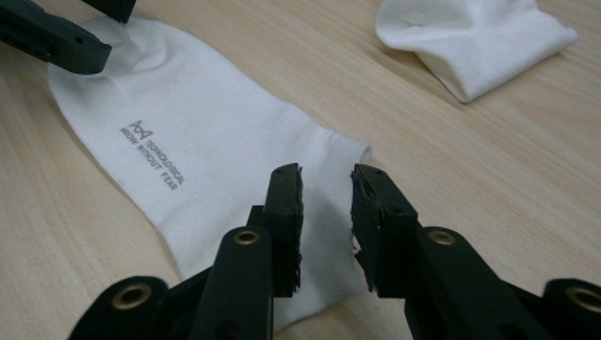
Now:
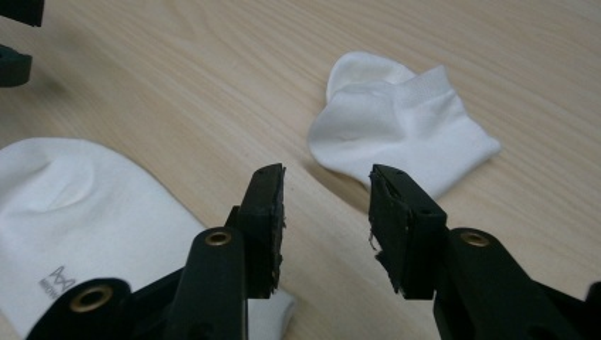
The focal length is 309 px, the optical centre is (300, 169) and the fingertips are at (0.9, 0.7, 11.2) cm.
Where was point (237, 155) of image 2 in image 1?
[301, 43]
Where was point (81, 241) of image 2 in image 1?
[157, 101]
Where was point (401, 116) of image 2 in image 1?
[470, 5]
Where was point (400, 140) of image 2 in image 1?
[468, 28]
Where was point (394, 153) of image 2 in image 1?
[463, 37]
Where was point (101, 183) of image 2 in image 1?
[174, 54]
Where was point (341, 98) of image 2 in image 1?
out of view
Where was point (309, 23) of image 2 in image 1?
out of view
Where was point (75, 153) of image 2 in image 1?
[148, 30]
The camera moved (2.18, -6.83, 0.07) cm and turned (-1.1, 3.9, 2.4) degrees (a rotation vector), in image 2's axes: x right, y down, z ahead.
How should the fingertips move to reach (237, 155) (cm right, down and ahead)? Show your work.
Match in image 1: (301, 43)
Lens distortion: small
With the camera's turn undone = (301, 43) rotated by (1.1, -3.9, -2.4) degrees = (274, 36)
Parallax in y = 36 − 155 = -119 px
Pixels from centre = 36 − 169 = -133 px
Depth = (focal length × move down − pixels from centre × move ahead) / parallax = (309 × (-6.83) − (-133) × 0.07) / (-119) = (-2110.47 − (-9.31)) / (-119) = -2101.16 / (-119) = 17.7 cm
Right of the camera = (x − centre x) × depth / focal length = (237 − 300) × 17.7 / 309 = -3.6 cm
Down from the camera = (y − centre y) × depth / focal length = (155 − 169) × 17.7 / 309 = -0.8 cm
From the fingertips = (right, down, depth) − fingertips = (-3.6, -0.8, 17.7) − (0.9, 0.7, 11.2) = (-4.5, -1.5, 6.5) cm
Would the fingertips close on that exact spot? no
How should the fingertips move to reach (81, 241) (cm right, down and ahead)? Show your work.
Match in image 1: (157, 101)
Lens distortion: small
With the camera's turn undone = (157, 101) rotated by (1.1, -3.9, -2.4) degrees = (127, 99)
Parallax in y = 99 − 241 = -142 px
Pixels from centre = 99 − 169 = -70 px
Depth = (focal length × move down − pixels from centre × move ahead) / parallax = (309 × (-6.83) − (-70) × 0.07) / (-142) = (-2110.47 − (-4.9)) / (-142) = -2105.57 / (-142) = 14.8 cm
Right of the camera = (x − centre x) × depth / focal length = (81 − 300) × 14.8 / 309 = -10.5 cm
Down from the camera = (y − centre y) × depth / focal length = (241 − 169) × 14.8 / 309 = 3.4 cm
From the fingertips = (right, down, depth) − fingertips = (-10.5, 3.4, 14.8) − (0.9, 0.7, 11.2) = (-11.4, 2.7, 3.6) cm
Would the fingertips close on that exact spot? no
